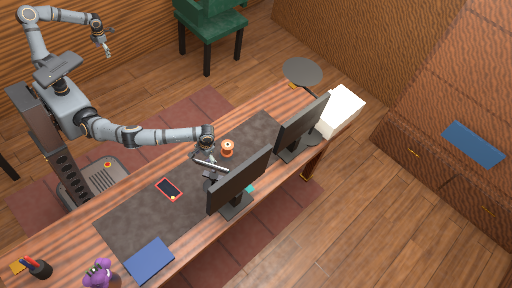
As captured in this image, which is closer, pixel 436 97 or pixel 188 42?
pixel 436 97

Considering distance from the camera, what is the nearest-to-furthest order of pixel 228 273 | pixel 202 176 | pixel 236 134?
pixel 202 176 → pixel 236 134 → pixel 228 273

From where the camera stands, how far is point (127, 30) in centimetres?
320.0

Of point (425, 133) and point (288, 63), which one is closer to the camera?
point (288, 63)

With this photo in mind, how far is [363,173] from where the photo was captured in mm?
3122

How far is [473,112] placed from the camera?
2486 mm

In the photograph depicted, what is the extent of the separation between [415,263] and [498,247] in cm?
81.6

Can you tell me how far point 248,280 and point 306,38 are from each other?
2757 mm

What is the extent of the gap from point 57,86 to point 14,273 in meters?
0.879

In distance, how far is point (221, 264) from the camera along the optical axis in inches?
97.57

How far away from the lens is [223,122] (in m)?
2.236

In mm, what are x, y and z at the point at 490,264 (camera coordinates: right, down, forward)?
(1920, 987, 2795)

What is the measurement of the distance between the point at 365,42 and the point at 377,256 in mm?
2052

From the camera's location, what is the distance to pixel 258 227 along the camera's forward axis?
2.677 metres

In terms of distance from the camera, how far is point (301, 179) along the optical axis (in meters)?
2.981

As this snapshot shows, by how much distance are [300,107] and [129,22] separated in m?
1.873

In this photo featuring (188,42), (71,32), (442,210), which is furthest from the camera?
(188,42)

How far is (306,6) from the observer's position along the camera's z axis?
12.239ft

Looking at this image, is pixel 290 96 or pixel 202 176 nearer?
pixel 202 176

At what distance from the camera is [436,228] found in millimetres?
2911

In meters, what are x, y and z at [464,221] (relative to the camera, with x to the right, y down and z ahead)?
(1.826, 0.679, 2.990)

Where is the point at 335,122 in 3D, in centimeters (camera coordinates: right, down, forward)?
(50.7, -13.7, 217.7)

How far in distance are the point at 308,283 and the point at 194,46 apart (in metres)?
2.658
